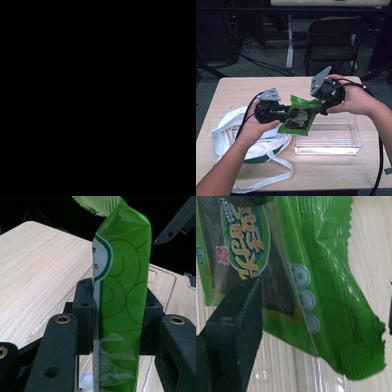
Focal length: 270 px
Tell me the distance between the packet at (289, 249) and the surface at (303, 239). Measure in cm. Tell me briefly. -> I'd say 0.6 cm.
Tell me the distance between the surface at (361, 242) and the surface at (197, 355). Measure in cm. Tell me briefly. -> I'd say 35.1 cm.
Tell me the distance between the surface at (294, 298) and the surface at (379, 339). Measure in cm. Tell me briefly. -> I'd say 3.7 cm.
Tell me the distance between the surface at (373, 377) and the surface at (377, 306). Measure in cm. Tell me briefly. -> I'd say 9.6 cm.
I want to know how far the packet at (289, 249) is from the camera. Measure in cm. Tell me briefly. -> Looks like 9.0 cm.
